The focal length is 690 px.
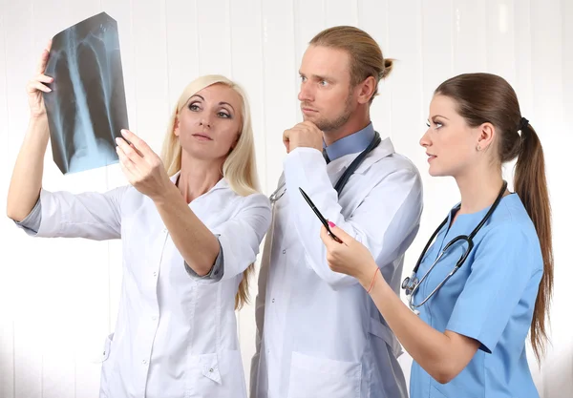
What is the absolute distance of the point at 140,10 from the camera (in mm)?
3244

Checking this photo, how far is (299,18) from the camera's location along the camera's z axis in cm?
315

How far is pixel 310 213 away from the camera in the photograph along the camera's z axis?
1543mm

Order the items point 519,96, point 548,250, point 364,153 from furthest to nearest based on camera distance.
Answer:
point 519,96, point 364,153, point 548,250

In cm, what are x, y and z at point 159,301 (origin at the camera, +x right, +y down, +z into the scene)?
(-32, 26, 175)

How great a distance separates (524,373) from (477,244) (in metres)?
0.29

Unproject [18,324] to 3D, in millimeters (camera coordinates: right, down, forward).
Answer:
(-1298, 611, 3322)

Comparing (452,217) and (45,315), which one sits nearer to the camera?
(452,217)

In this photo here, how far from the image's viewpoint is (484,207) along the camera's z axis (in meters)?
1.47

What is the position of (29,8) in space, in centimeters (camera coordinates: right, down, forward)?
(-126, -93, 335)

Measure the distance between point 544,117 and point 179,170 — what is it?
1.84m

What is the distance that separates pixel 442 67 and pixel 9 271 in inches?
89.6

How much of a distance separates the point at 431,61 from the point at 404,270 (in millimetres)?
963

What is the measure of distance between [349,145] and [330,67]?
0.21 meters

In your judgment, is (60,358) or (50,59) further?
(60,358)

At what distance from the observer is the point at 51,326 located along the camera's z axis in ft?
10.8

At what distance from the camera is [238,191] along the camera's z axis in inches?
73.2

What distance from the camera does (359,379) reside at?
65.8 inches

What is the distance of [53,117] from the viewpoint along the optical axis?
1.68 metres

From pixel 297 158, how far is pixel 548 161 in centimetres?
185

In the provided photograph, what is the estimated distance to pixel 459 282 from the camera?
4.72 feet

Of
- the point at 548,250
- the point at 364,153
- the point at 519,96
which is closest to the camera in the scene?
the point at 548,250
